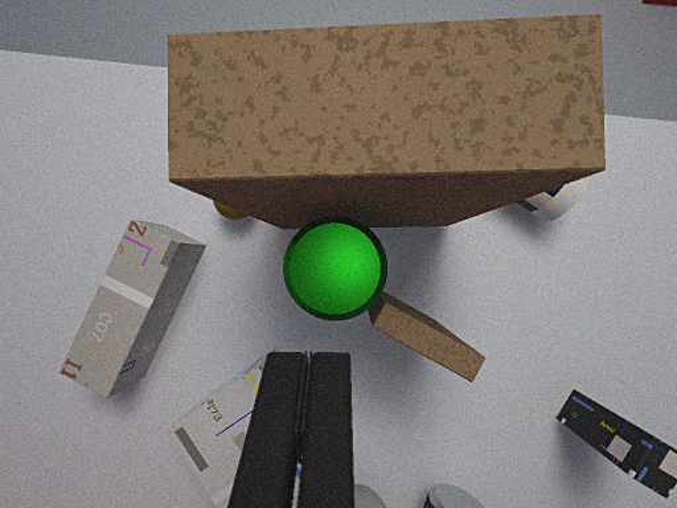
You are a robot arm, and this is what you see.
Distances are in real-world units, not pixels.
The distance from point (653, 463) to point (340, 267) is 236 mm.
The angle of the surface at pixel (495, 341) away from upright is 90 deg.
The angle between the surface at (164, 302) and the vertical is 0 deg.
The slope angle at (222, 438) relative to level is 0 deg.
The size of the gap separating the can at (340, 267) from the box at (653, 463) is 198 mm.
